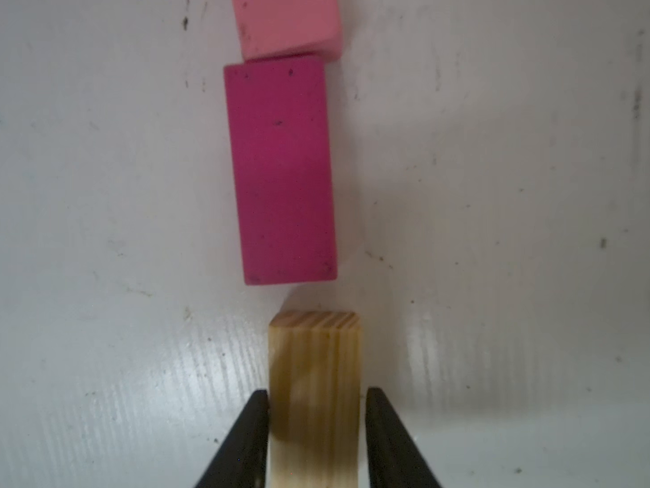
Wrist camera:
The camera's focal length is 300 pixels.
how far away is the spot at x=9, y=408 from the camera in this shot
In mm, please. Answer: 115 mm
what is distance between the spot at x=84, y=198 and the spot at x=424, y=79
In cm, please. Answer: 12.9 cm
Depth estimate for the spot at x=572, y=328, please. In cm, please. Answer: 11.6 cm
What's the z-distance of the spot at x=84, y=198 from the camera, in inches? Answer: 4.2 in
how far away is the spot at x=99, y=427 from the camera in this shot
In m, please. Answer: 0.117 m
